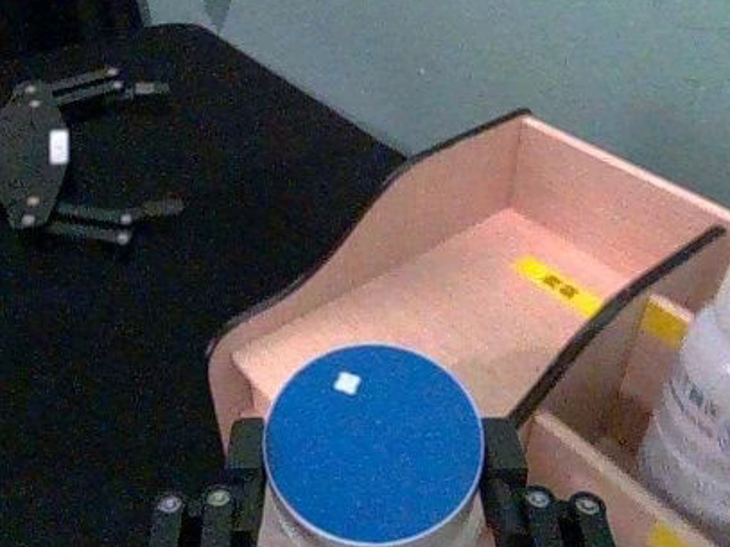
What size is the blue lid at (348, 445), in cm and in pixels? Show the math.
Real size ≈ 4.6 cm
Edges: (264, 445), (483, 445)
Size in the image = 483 - 264 = 219 px
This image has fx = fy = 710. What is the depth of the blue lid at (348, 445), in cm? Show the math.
Depth = focal length · real size / size in the image = 710 · 4.6 / 219 = 14.9 cm
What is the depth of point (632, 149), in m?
0.406
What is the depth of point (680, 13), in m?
0.351
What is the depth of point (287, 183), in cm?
55.5
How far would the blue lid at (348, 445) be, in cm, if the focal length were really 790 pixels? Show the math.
Depth = focal length · real size / size in the image = 790 · 4.6 / 219 = 16.6 cm
